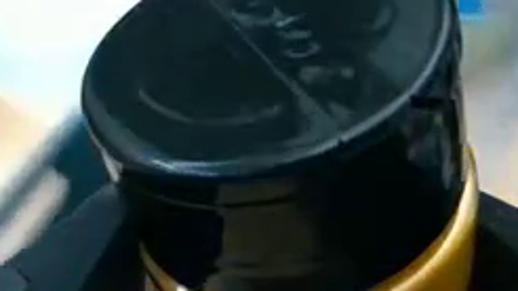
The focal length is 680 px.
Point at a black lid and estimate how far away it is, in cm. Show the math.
Location: (274, 117)
Opposite edges: (119, 182), (455, 70)
Size in pixels = sqrt((455 - 119)^2 + (182 - 70)^2) = 354 px
True size ≈ 3.8 cm
Depth = focal length * true size / size in pixels = 680 * 3.8 / 354 = 7.3 cm
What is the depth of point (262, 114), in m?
0.072
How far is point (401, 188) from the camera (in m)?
0.072
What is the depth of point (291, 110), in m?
0.071
